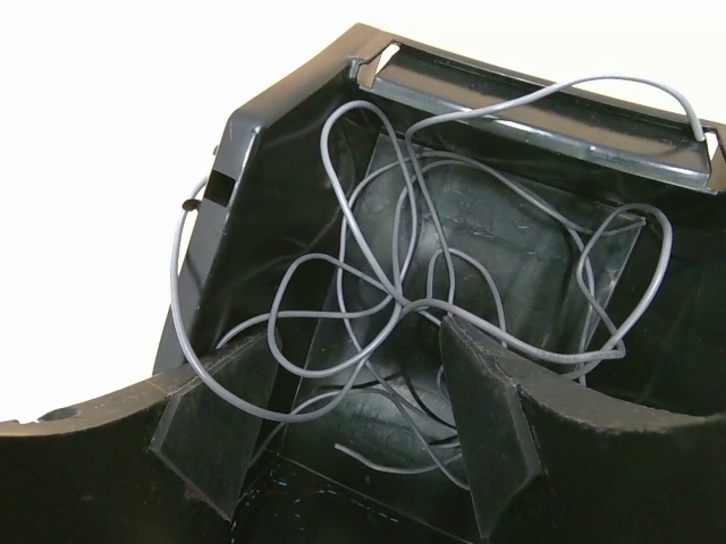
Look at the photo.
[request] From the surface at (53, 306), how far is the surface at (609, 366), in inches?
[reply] 9.6 inches
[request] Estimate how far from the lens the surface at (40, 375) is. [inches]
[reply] 8.6 inches
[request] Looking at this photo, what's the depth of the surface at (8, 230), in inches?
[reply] 8.3 inches
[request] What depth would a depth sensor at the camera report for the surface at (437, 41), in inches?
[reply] 6.4 inches
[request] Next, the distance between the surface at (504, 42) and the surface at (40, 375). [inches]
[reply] 10.1 inches
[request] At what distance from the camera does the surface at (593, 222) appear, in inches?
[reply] 6.2 inches
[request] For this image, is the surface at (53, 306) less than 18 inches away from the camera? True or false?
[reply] true
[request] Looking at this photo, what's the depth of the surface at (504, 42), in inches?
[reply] 6.3 inches
